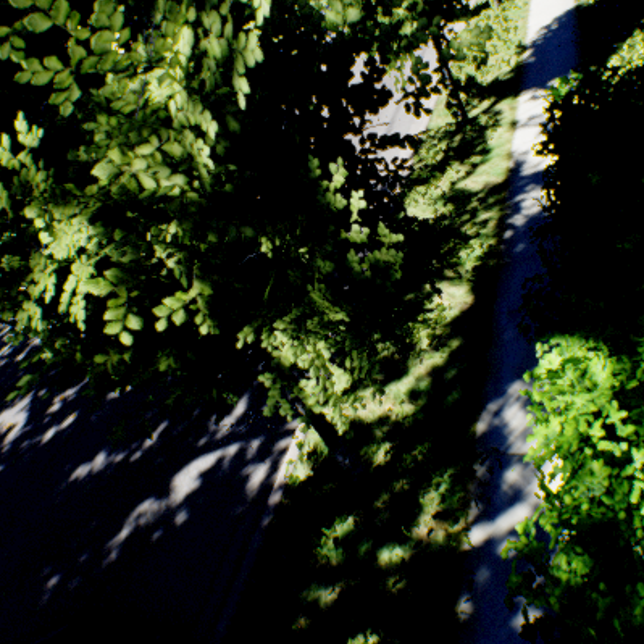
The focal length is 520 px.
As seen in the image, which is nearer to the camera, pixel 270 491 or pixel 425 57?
pixel 270 491

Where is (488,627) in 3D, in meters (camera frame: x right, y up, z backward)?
(1.18, -2.11, -3.91)

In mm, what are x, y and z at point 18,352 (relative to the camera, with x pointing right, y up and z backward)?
(-6725, -588, -12032)

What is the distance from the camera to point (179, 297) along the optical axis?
2404 millimetres

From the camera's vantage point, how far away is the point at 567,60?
9.70 metres

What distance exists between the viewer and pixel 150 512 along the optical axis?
21.3 ft

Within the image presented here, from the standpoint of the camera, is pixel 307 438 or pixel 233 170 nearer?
pixel 233 170

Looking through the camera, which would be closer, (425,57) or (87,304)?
(87,304)

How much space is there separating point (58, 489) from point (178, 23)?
755cm

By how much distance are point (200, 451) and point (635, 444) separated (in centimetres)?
513

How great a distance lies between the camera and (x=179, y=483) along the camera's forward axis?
6.61 meters

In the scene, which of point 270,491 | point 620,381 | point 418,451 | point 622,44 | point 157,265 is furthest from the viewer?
point 622,44

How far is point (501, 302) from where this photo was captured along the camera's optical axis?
19.6 ft

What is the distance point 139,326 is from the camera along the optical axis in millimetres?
2292

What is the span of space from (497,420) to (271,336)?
3106 mm

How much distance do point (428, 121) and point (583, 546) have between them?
992cm

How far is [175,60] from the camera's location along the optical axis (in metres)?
1.72

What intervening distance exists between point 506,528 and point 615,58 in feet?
29.2

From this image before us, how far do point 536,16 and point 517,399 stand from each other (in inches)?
474

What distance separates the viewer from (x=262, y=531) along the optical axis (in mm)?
5405

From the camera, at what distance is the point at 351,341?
207 centimetres

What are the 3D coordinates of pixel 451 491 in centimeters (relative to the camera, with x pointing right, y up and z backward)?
(114, -144, -468)

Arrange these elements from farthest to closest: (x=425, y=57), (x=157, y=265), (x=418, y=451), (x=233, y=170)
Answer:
(x=425, y=57), (x=418, y=451), (x=157, y=265), (x=233, y=170)
